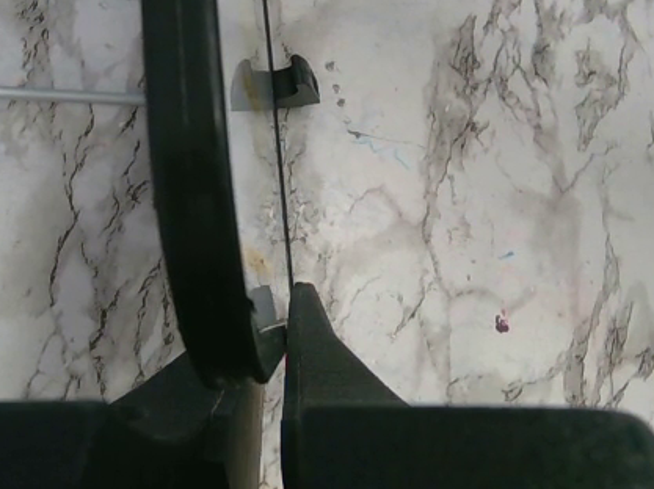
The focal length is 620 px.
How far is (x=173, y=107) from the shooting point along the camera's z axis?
6.1 centimetres

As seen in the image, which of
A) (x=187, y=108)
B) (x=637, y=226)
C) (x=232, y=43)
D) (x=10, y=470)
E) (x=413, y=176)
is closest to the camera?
(x=10, y=470)

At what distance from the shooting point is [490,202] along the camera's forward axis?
0.32 m

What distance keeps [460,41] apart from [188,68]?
0.984ft

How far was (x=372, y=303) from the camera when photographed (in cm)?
28.5

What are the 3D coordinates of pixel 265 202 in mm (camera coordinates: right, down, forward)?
(-27, -18, 269)

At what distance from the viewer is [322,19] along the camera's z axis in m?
0.30

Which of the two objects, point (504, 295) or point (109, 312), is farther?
point (504, 295)

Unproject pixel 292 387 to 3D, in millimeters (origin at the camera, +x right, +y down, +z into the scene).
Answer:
(-5, 20, 87)

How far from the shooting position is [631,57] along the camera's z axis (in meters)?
0.39

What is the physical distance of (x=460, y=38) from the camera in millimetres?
333

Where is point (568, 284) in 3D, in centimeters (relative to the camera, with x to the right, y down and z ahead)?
(13.1, 2.1, 33.8)

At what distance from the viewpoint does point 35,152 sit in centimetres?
23.1

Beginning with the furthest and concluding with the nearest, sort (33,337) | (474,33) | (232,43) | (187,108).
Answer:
(474,33) > (232,43) > (33,337) > (187,108)

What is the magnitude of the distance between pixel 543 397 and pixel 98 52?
0.878 ft

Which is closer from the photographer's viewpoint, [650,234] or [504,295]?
[504,295]

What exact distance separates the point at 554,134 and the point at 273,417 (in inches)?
12.63

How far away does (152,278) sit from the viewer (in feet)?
0.80

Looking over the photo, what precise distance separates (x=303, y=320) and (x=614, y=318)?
286 millimetres

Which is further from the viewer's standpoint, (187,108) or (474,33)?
(474,33)

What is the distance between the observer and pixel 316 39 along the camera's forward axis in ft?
0.96
